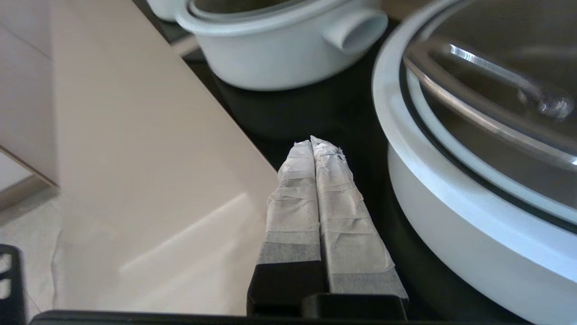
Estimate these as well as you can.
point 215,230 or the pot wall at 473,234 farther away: Point 215,230.
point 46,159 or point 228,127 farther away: Point 46,159.
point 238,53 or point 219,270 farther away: Point 238,53.
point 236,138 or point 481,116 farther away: Point 236,138.
